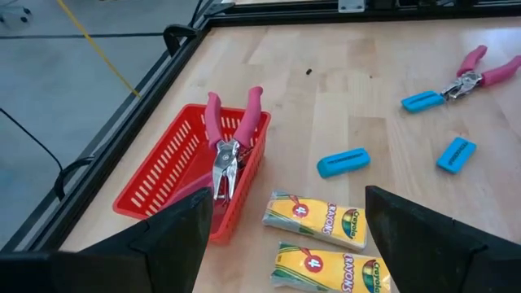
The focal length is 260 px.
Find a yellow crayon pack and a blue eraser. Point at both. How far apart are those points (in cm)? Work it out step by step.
Yellow crayon pack: at (306, 216), depth ≈ 24.6 cm
Blue eraser: at (340, 163), depth ≈ 29.4 cm
Offset across the image ≈ 6.6 cm
Depth offset = 29.4 − 24.6 = 4.8 cm
Straight-line distance = √(offset across the image² + depth offset²) = √(6.6² + 4.8²) = 8.2 cm
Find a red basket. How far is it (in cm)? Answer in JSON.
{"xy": [177, 163], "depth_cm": 31.0}
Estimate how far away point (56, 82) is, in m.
2.292
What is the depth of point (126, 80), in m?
2.143
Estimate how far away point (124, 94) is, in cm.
201.2
